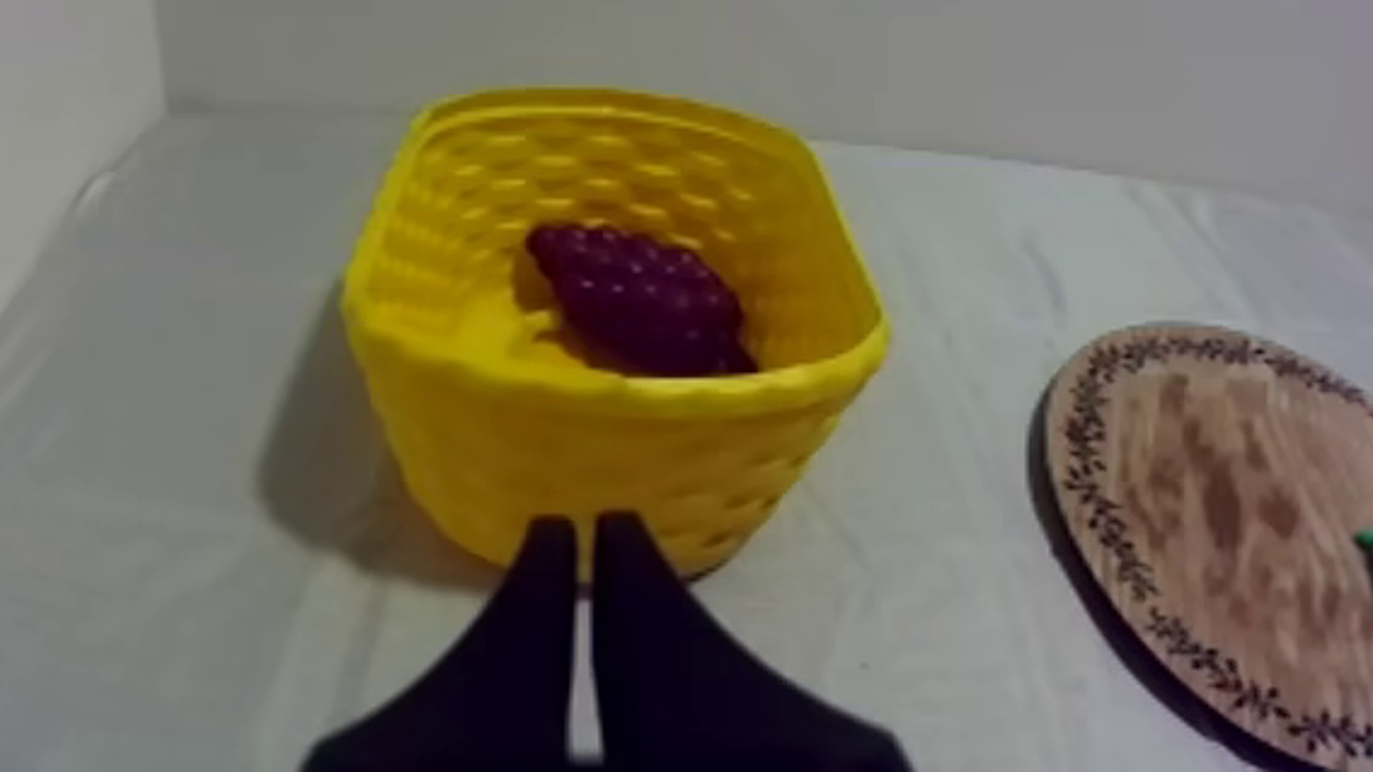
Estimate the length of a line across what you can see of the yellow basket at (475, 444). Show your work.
True span ≈ 18.0 cm
Opposite edges: (343, 319), (888, 340)
Span in the image = √((888 - 343)² + (340 - 319)²) = 545 px
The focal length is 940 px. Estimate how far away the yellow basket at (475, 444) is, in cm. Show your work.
Depth = focal length · true span / span in the image = 940 · 18.0 / 545 = 31.0 cm
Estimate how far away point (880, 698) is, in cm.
30.0
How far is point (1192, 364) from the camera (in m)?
0.431
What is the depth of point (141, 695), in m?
0.296
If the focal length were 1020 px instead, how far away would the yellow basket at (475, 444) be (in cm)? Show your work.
Depth = focal length · true span / span in the image = 1020 · 18.0 / 545 = 33.7 cm
